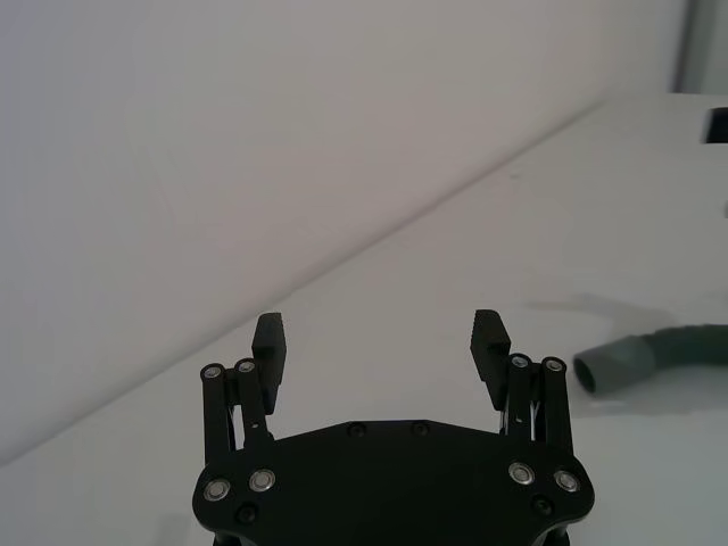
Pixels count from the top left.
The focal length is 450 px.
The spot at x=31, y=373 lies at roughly 25 cm from the camera.
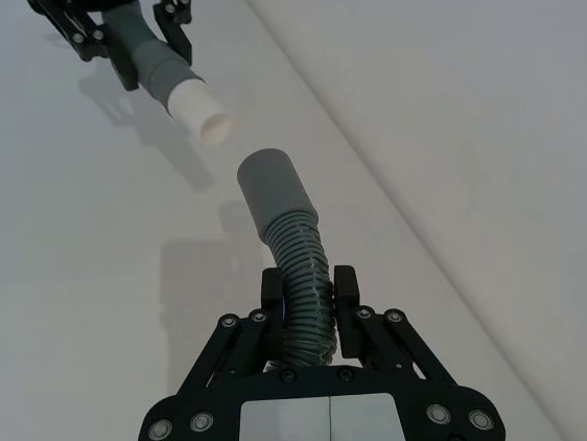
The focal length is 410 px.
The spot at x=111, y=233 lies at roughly 28 cm from the camera.
